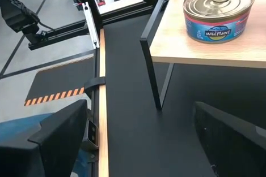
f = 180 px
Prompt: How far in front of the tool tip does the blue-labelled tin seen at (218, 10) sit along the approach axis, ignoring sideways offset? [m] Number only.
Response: 0.150

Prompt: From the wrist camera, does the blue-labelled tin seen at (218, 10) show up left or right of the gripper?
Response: right

